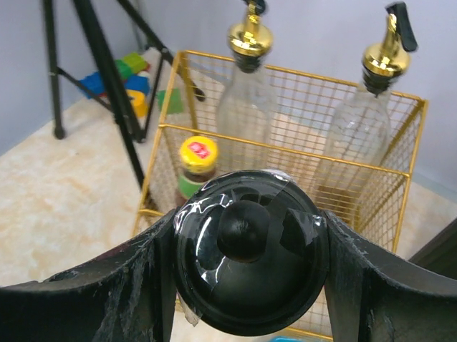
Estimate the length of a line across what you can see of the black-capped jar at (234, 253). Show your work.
True size ≈ 5.7 cm
Endpoints: (175, 257), (328, 248)
Size in pixels = √((328 - 175)² + (257 - 248)²) = 153 px
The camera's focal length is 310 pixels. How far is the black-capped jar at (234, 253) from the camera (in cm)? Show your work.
Distance from the camera = focal length × true size / size in pixels = 310 × 5.7 / 153 = 11.5 cm
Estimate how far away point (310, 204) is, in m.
0.123
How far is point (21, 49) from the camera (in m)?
0.505
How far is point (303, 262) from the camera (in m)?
0.112
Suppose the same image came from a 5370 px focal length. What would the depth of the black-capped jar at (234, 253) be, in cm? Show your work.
Distance from the camera = focal length × true size / size in pixels = 5370 × 5.7 / 153 = 200.1 cm
